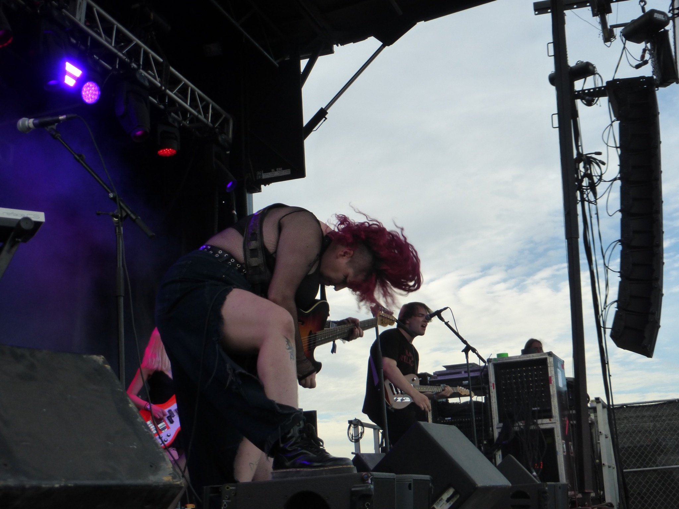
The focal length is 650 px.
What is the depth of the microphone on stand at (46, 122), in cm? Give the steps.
Edge pixels: (16, 122), (74, 117)
Physical size ≈ 30.6 cm
Size in pixels = √((74 − 16)² + (122 − 117)²) = 58 px
Depth = focal length × physical size / size in pixels = 650 × 30.6 / 58 = 342.9 cm
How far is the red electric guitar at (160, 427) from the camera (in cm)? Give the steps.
Edge pixels: (152, 404), (170, 445)
Physical size ≈ 30.1 cm
Size in pixels = √((170 − 152)² + (445 − 404)²) = 45 px
Depth = focal length × physical size / size in pixels = 650 × 30.1 / 45 = 434.8 cm
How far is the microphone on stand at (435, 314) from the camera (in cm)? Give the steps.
Edge pixels: (425, 317), (449, 307)
Physical size ≈ 19.9 cm
Size in pixels = √((449 − 425)² + (317 − 307)²) = 26 px
Depth = focal length × physical size / size in pixels = 650 × 19.9 / 26 = 497.5 cm
